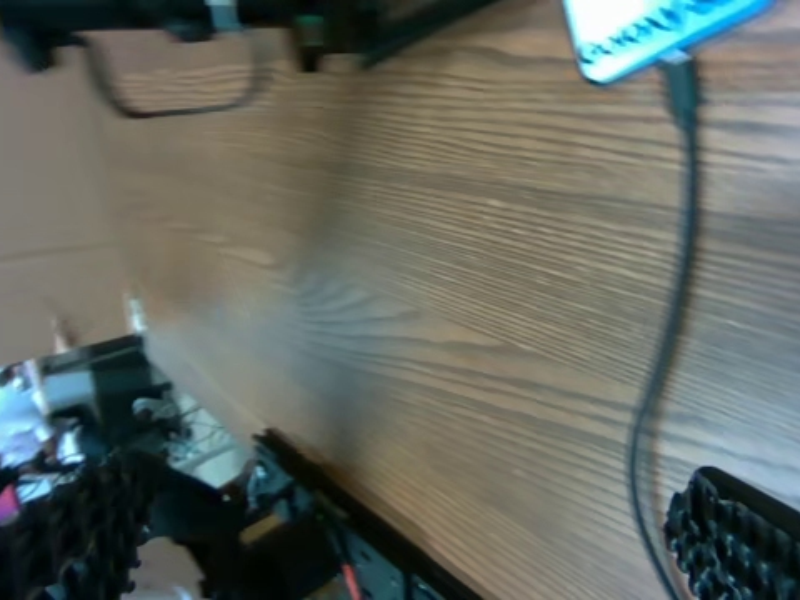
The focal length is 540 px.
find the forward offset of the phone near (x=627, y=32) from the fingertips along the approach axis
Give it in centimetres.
Approx. 16.8 cm.
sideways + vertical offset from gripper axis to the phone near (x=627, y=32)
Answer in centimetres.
Right 8.0 cm, up 7.8 cm.
